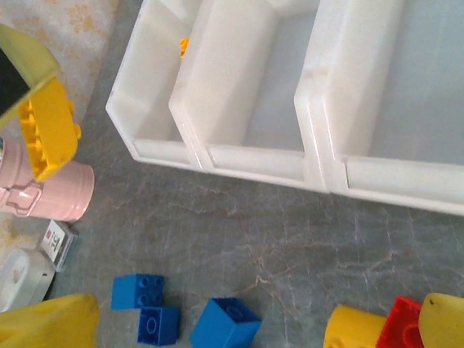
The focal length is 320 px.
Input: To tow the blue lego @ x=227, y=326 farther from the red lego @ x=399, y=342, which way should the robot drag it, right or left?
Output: left
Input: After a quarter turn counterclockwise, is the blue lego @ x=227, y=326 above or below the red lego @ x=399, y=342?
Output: below
